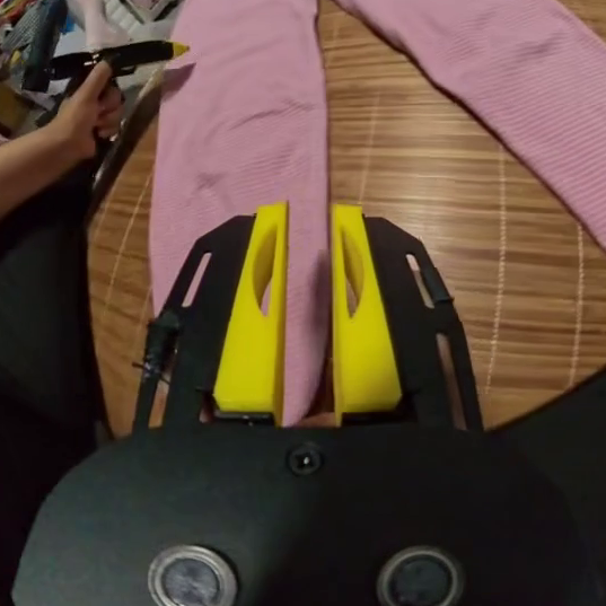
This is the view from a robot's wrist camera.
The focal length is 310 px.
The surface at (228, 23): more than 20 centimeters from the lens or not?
yes
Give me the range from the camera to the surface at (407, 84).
24.6 centimeters
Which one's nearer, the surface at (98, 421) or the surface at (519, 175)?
the surface at (519, 175)
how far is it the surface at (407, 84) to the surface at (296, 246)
19.7 centimeters
